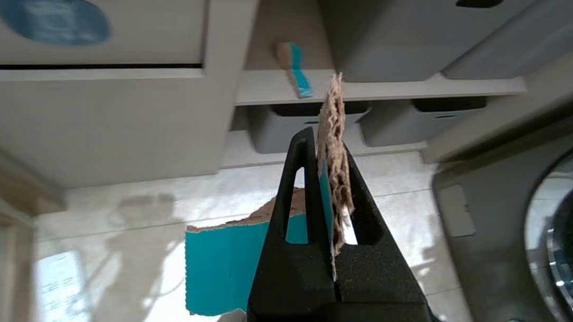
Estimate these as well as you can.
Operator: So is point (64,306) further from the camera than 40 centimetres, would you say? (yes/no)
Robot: Yes
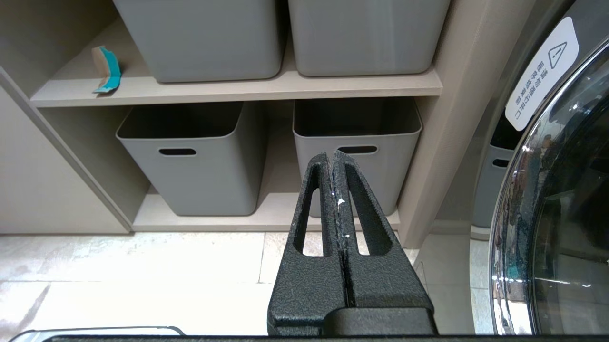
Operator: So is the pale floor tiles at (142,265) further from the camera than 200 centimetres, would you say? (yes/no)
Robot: No
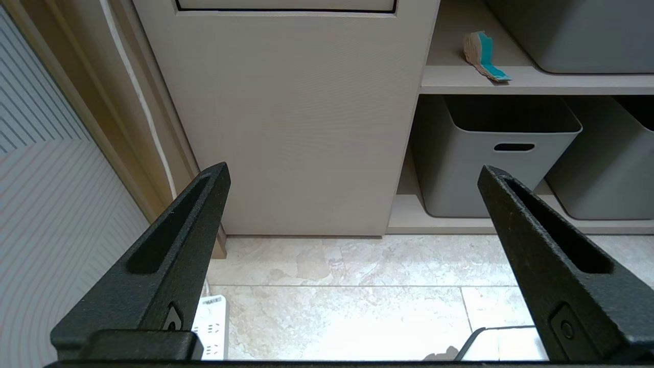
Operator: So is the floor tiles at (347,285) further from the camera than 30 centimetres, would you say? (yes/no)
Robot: Yes
